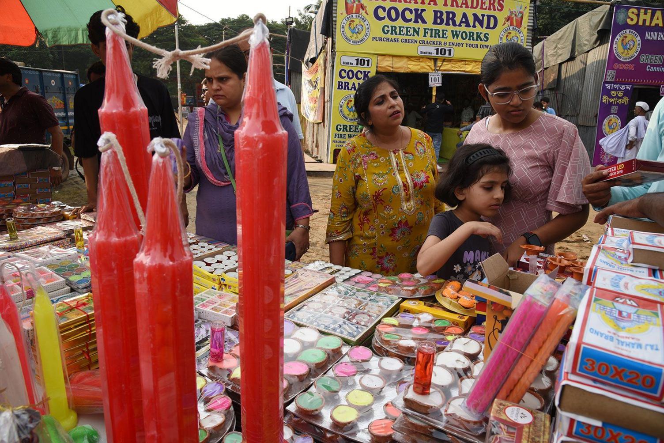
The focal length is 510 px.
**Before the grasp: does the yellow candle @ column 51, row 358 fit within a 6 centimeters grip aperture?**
Yes

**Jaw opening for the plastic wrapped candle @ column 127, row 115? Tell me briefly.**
5.0 centimeters wide.

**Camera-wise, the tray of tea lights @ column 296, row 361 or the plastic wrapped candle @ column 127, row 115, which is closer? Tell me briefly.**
The plastic wrapped candle is closer to the camera.

